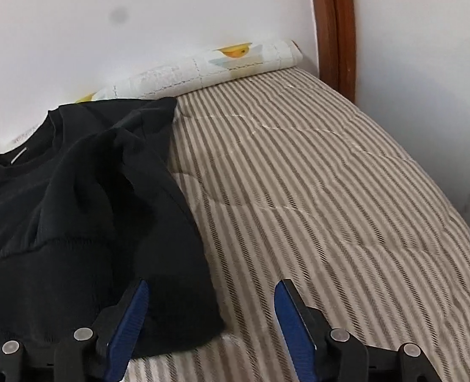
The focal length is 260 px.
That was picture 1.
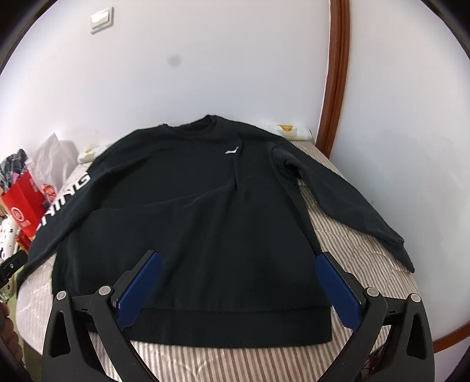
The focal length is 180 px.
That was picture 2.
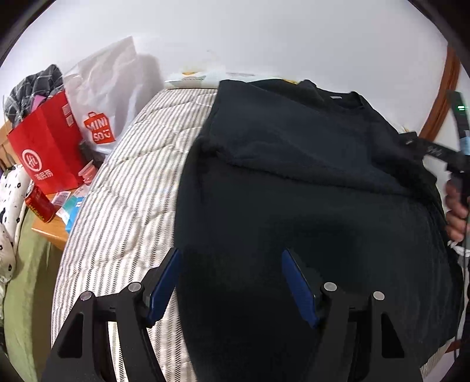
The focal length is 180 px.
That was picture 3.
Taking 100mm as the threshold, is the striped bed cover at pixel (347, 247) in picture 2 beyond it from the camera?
Yes.

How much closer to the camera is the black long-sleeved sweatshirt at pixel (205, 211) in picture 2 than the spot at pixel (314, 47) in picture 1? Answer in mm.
83mm.

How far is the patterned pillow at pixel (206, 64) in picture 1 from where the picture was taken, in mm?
330mm.

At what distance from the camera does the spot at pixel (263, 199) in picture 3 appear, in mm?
168mm.

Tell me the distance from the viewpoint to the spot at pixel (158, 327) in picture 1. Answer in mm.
124mm.

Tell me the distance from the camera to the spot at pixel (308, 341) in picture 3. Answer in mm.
94mm.

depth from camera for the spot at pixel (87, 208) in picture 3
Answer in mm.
150mm.

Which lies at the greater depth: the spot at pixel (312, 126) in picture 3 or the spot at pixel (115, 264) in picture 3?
The spot at pixel (312, 126) in picture 3.

